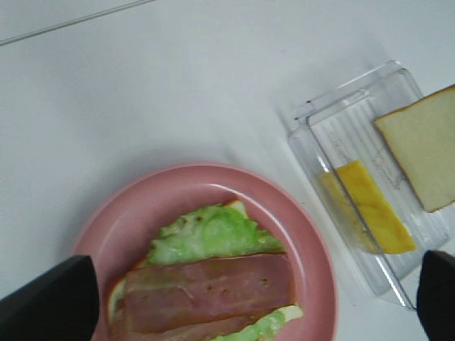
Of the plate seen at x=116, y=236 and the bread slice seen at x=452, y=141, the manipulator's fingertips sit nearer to the plate.
